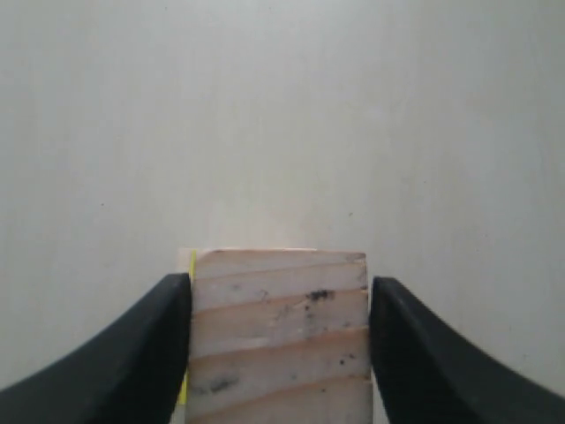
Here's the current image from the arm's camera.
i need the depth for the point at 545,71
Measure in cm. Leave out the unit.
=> 37.1
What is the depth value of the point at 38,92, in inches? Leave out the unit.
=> 13.8
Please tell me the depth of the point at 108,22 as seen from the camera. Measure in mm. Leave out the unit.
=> 369
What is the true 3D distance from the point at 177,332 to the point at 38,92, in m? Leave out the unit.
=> 0.322
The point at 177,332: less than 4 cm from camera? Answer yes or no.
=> no
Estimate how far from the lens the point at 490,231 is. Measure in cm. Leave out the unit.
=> 33.1
